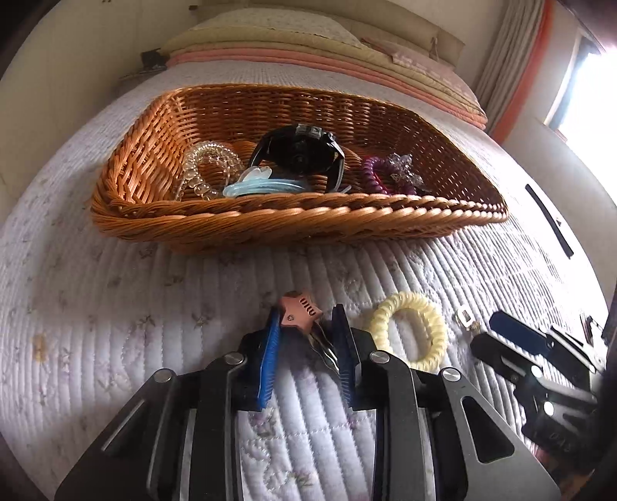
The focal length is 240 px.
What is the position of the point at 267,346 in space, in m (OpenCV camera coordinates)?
(-0.017, 0.037, 0.090)

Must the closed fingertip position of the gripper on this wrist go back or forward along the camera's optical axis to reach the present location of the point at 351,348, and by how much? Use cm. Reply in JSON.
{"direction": "back", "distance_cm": 4.4}

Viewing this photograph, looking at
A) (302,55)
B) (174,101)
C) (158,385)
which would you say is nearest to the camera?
(158,385)

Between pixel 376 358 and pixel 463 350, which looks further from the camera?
pixel 463 350

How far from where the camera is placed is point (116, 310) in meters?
0.10

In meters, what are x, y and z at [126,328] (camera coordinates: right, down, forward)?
(-0.097, 0.040, 0.095)

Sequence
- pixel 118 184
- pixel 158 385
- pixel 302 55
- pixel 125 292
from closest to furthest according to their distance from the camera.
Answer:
pixel 158 385, pixel 118 184, pixel 125 292, pixel 302 55

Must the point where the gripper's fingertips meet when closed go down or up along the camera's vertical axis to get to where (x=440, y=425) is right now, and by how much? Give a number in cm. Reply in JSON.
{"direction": "down", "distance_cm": 1.9}

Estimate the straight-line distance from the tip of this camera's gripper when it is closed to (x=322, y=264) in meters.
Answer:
0.04

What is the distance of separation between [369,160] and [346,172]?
0.02 m

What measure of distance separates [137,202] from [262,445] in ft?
0.43

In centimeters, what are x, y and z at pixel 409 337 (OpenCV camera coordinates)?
(6.1, 4.9, 12.8)

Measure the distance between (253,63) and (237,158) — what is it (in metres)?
0.77

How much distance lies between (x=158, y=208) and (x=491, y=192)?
0.771 ft

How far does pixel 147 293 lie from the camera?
4.33 inches

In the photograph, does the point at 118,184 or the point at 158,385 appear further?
the point at 118,184

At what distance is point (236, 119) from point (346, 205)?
17.0 centimetres

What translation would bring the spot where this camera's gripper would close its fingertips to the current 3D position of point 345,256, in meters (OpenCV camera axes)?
(0.025, -0.034, 0.025)

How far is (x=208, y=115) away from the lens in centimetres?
18.2

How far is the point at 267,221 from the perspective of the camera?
0.08 m

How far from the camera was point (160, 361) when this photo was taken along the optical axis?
0.09m

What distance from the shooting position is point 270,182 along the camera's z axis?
0.373 ft

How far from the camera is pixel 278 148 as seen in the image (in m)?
0.14

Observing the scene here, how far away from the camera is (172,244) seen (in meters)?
0.11

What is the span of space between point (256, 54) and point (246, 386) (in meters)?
1.03

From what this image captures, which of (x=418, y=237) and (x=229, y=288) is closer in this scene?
(x=229, y=288)

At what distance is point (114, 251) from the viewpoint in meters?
0.12
